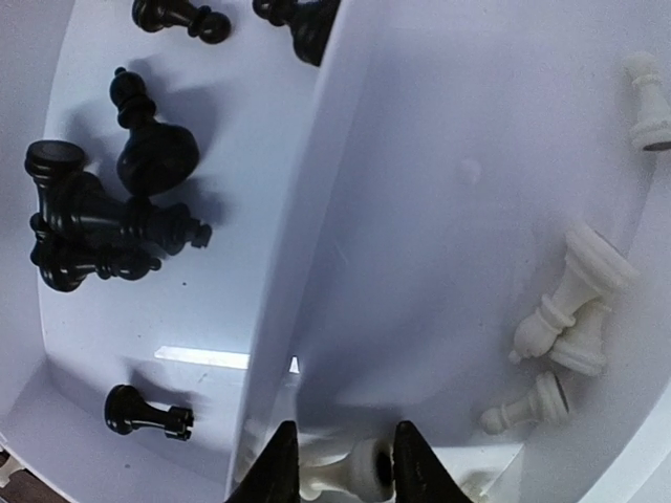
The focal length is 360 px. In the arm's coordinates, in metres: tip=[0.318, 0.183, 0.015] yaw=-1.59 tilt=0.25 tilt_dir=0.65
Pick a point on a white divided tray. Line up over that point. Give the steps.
White divided tray: pixel (390, 193)
Spot straight below the gripper: (346, 439)
Offset right in the picture: about 0.011 m
Offset up in the picture: about 0.068 m
Picture right, in the arm's axes = (cos(yaw), sin(yaw)) = (cos(-1.59), sin(-1.59)) = (-0.019, -1.000)
Picture up, in the arm's axes = (-sin(yaw), cos(yaw)) = (1.000, -0.019)
Move = offset right * picture right + offset up * picture up = 0.011 * (-0.019, -1.000) + 0.068 * (1.000, -0.019) = (0.068, -0.012) m
Goal = tip + move = (0.318, 0.183) + (0.068, -0.012) = (0.386, 0.171) m
Length of the move = sqrt(0.068^2 + (-0.012)^2) = 0.069 m
Lined up already (within 0.02 m)? 0.069 >= 0.02, so no
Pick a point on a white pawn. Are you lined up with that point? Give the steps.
White pawn: pixel (543, 403)
Spot straight below the gripper: (346, 439)
Offset right in the picture: about 0.053 m
Offset up in the picture: about 0.017 m
Picture right, in the arm's axes = (cos(yaw), sin(yaw)) = (cos(-1.59), sin(-1.59)) = (-0.019, -1.000)
Picture up, in the arm's axes = (-sin(yaw), cos(yaw)) = (1.000, -0.019)
Move = offset right * picture right + offset up * picture up = 0.053 * (-0.019, -1.000) + 0.017 * (1.000, -0.019) = (0.016, -0.053) m
Goal = tip + move = (0.318, 0.183) + (0.016, -0.053) = (0.334, 0.130) m
Length of the move = sqrt(0.016^2 + (-0.053)^2) = 0.055 m
Lined up (within 0.02 m)? 0.055 >= 0.02, so no
